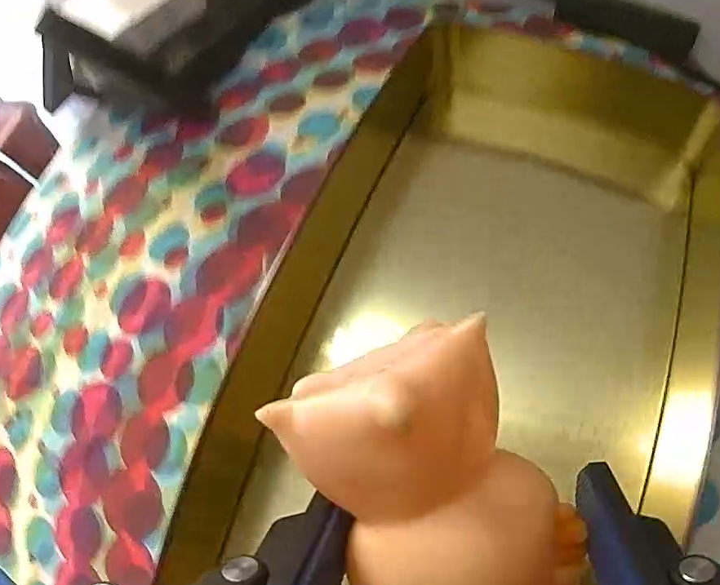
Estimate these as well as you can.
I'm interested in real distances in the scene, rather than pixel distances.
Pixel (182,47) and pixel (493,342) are two hundred fifty-six millimetres apart.
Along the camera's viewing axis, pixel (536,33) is two hundred eighty-three millimetres out.
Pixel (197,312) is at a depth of two hundred thirty-two millimetres.
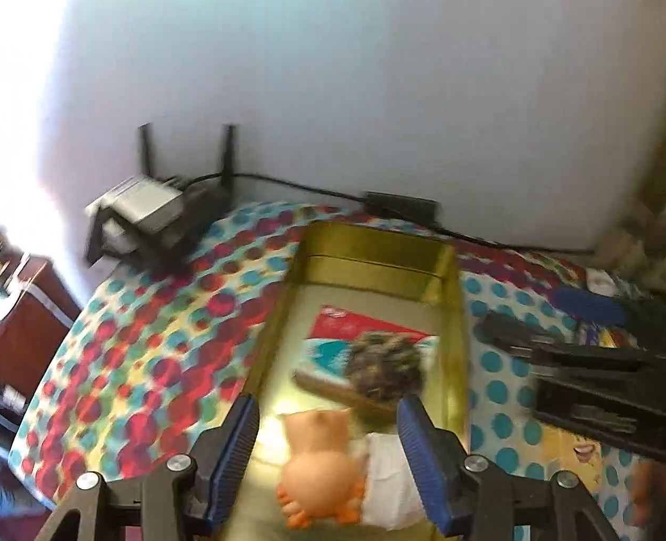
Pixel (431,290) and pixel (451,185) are one hundred fifty-three millimetres apart.
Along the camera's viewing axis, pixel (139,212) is three hundred nineteen millimetres out.
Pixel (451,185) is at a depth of three hundred ninety-two millimetres.
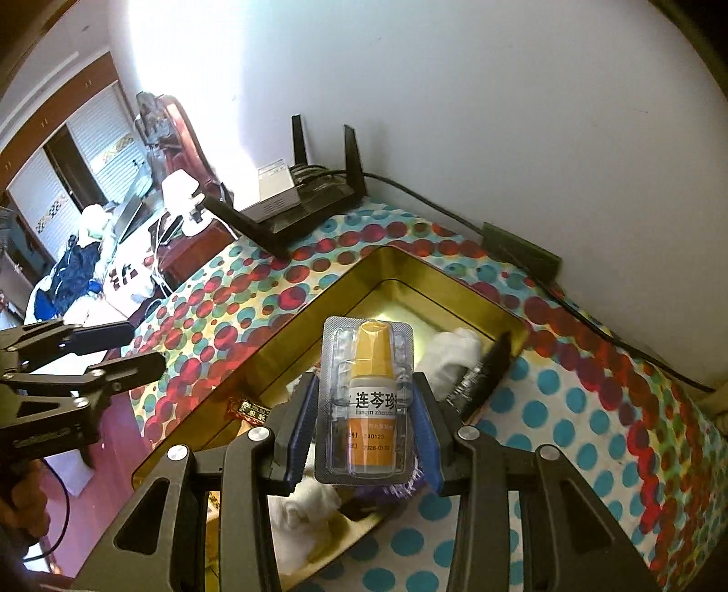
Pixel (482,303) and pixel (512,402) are eighty-six millimetres apart.
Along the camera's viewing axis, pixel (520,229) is two hundred fifty-seven millimetres out.
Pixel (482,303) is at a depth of two hundred five millimetres.
